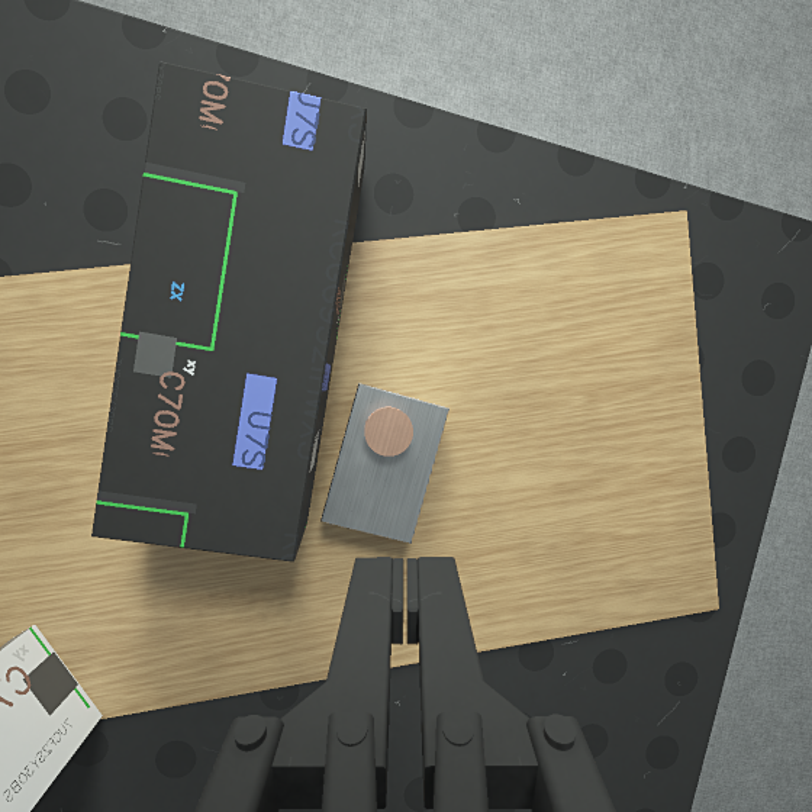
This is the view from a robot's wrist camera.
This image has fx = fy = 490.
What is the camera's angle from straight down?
7 deg
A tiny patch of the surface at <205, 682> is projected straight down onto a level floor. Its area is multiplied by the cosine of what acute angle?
0 deg
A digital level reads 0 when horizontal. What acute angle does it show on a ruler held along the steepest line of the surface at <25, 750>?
90 deg
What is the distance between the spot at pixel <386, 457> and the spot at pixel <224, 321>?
0.098 m
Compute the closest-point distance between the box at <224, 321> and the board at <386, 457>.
0.007 m
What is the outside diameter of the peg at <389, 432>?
0.023 m
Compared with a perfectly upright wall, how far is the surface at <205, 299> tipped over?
90 deg
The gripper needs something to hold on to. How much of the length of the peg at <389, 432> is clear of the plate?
0.007 m
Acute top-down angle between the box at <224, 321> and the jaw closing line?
80 deg
